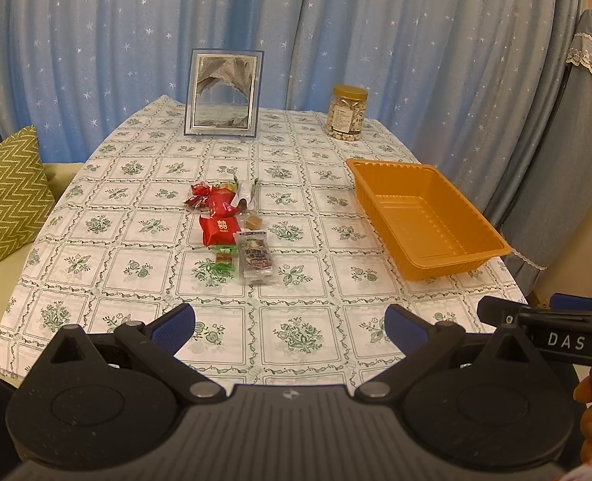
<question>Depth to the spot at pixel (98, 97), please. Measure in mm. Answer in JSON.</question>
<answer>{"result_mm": 770}</answer>
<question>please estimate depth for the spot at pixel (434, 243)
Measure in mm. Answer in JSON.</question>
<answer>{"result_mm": 470}</answer>
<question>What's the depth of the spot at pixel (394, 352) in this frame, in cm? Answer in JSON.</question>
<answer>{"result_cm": 30.5}</answer>
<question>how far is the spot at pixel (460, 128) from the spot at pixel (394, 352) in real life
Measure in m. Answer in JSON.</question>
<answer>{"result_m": 1.184}</answer>
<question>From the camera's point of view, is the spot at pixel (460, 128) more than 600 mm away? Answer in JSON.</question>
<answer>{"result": true}</answer>
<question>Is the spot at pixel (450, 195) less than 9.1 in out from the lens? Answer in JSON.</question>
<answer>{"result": false}</answer>
